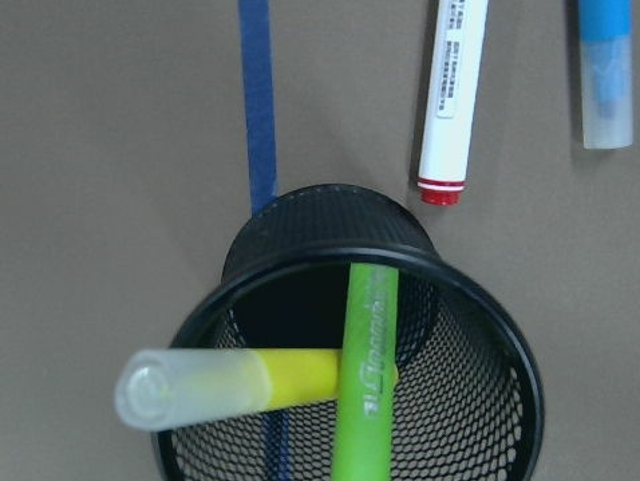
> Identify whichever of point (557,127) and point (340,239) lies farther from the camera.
Point (557,127)
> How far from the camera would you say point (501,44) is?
Roughly 212 mm
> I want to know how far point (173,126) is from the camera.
Roughly 216 mm
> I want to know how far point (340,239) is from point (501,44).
Roughly 115 mm
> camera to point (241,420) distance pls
Roughly 189 mm
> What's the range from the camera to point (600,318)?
Roughly 237 mm
